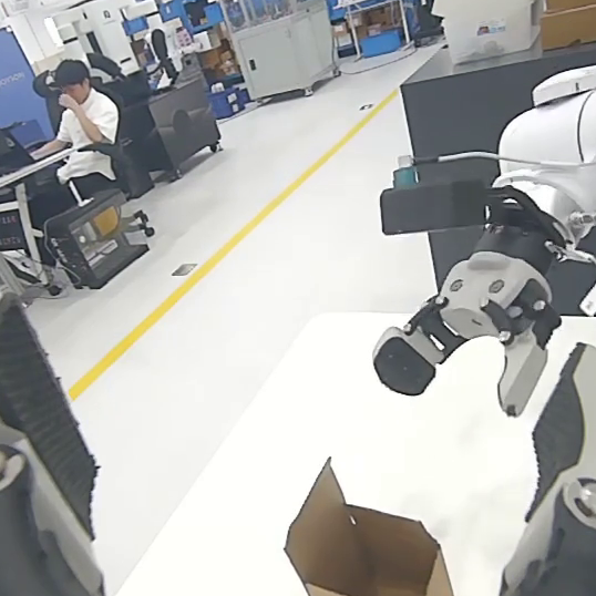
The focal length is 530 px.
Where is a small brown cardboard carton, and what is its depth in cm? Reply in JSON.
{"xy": [371, 571], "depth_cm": 48.8}
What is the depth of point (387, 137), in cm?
385.5
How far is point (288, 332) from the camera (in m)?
2.135
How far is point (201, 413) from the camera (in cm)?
187.2
